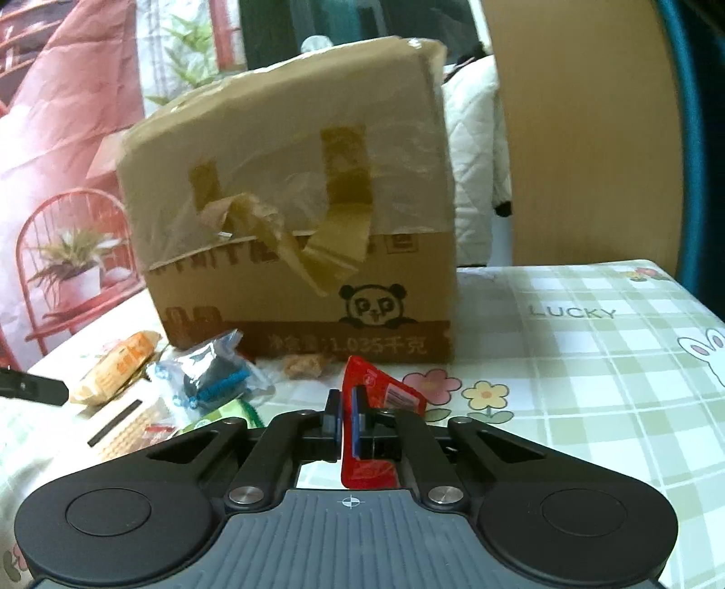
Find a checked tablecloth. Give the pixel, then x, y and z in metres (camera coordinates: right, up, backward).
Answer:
(588, 361), at (0.181, -0.034, -0.203)

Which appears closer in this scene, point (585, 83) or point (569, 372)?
point (569, 372)

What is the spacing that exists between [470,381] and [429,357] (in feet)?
0.119

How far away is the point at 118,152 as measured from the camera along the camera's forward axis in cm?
24.2

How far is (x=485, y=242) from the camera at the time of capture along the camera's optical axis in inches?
29.96

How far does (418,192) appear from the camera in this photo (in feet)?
0.629

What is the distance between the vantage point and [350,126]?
0.600 ft

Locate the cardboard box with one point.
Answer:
(295, 226)

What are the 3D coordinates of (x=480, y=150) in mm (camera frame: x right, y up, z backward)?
(289, 355, -625)

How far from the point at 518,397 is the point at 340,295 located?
0.142 meters

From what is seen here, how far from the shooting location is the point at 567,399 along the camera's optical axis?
0.179 meters

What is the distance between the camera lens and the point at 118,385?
0.273m

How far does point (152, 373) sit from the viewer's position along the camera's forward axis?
0.234 metres

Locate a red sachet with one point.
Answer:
(386, 390)

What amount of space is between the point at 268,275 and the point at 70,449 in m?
0.239

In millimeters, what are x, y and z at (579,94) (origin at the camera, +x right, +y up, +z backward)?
(356, 338, -338)

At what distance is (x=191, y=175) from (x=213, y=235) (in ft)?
0.173

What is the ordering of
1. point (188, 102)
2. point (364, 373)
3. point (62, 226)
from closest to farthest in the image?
point (364, 373)
point (188, 102)
point (62, 226)

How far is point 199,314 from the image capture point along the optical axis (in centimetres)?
29.8

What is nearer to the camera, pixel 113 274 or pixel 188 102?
pixel 188 102
